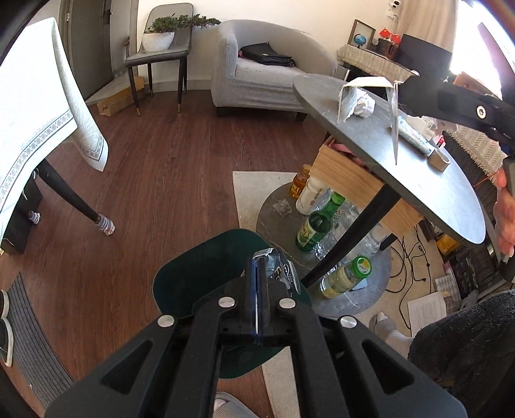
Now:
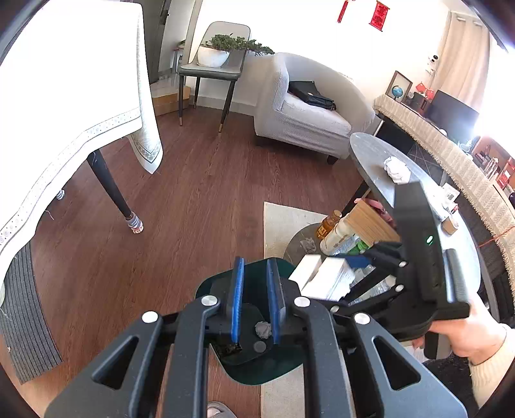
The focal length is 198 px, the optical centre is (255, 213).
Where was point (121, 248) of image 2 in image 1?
[98, 253]
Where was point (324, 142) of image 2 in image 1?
[288, 100]
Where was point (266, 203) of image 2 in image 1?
[234, 173]
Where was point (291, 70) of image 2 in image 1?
[241, 35]
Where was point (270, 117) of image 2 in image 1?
[225, 86]
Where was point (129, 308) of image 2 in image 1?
[117, 312]
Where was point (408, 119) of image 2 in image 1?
[375, 64]
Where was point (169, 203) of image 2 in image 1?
[136, 196]
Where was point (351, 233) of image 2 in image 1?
[326, 186]
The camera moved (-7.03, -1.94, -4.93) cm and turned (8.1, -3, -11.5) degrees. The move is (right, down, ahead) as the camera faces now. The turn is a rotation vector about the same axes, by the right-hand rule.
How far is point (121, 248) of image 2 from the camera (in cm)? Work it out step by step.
Match in image 1: (98, 253)
Lens distortion: too large to triangulate
Depth by eye ≈ 59.4 cm
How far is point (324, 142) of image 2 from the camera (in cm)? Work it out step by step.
Match in image 1: (288, 100)
Lens distortion: too large to triangulate
Depth by eye ≈ 116.3 cm
